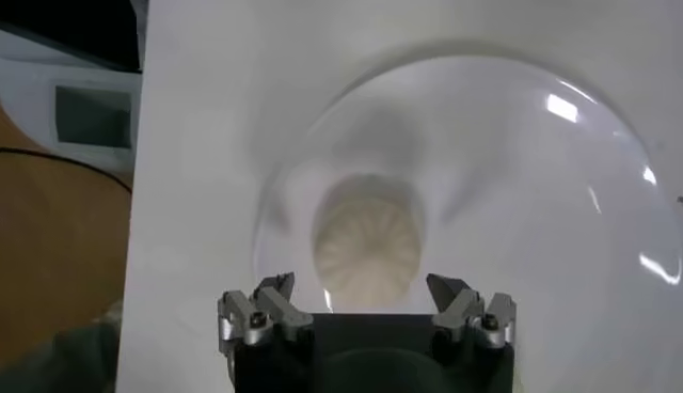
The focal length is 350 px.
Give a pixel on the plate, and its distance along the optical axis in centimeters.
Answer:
(534, 215), 27.4 centimeters

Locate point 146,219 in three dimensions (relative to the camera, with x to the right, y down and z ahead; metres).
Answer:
(-0.156, 0.017, 0.273)

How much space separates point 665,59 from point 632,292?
0.19 m

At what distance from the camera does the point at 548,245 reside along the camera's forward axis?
0.901 ft

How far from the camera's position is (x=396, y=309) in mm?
276

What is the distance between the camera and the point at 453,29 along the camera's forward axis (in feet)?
0.89

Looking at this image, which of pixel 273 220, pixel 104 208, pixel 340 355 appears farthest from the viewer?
pixel 104 208

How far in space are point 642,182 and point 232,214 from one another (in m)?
0.32

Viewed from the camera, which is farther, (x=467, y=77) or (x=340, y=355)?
(x=467, y=77)

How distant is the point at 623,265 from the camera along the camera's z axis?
27.3cm

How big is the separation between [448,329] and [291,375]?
6.8 centimetres

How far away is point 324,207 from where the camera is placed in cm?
26.3

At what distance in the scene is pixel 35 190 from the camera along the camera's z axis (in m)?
1.02

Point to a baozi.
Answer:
(369, 248)

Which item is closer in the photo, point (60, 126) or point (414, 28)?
point (414, 28)

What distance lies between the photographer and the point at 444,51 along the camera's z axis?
273 millimetres

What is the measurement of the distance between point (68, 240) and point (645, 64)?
131.7 cm

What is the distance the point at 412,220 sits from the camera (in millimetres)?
269

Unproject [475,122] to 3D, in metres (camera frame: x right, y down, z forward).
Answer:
(0.098, -0.057, 0.264)
